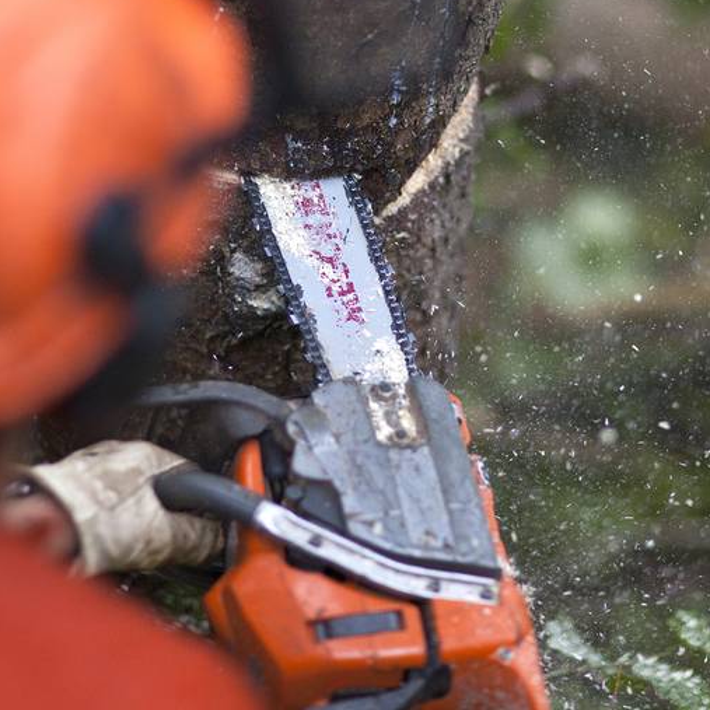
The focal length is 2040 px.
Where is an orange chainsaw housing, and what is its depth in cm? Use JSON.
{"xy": [395, 637], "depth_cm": 142.0}
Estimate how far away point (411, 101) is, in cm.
175.9
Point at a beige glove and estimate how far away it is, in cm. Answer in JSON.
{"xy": [125, 509], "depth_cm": 147.7}
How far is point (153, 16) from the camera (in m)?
1.189
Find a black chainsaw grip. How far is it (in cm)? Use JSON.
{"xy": [206, 495], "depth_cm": 147.1}
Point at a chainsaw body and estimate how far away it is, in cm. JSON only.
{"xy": [353, 496], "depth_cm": 146.9}
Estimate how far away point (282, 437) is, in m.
1.520
